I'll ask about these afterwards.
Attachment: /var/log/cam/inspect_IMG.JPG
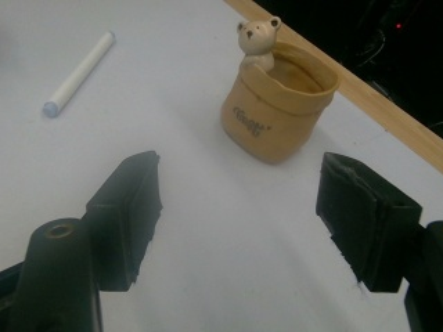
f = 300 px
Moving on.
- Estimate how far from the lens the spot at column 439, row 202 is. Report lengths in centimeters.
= 27.7
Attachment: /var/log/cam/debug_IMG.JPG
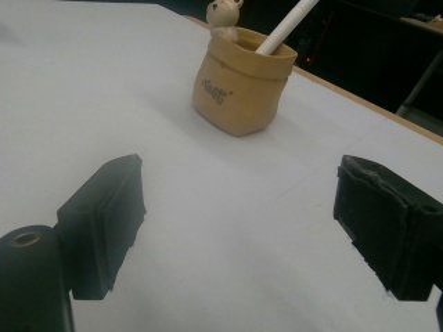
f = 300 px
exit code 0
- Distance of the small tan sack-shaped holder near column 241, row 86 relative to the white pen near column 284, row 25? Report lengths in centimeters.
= 6.3
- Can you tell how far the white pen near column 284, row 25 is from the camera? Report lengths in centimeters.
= 25.1
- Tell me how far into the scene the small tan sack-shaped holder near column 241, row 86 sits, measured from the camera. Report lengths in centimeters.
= 25.0
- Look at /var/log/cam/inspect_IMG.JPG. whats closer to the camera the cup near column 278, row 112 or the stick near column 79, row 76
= cup
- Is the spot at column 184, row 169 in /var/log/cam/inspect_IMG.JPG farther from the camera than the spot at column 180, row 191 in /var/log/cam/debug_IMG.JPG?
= Yes.
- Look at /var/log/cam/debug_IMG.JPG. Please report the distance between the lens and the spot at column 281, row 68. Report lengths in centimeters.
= 24.6
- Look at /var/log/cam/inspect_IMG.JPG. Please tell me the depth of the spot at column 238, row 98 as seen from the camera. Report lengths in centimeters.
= 24.8
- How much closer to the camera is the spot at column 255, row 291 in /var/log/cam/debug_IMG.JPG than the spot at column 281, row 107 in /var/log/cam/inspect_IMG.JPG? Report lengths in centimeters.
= 6.7
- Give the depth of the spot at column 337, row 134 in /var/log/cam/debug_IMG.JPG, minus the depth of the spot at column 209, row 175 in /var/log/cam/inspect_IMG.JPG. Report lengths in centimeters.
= 8.9
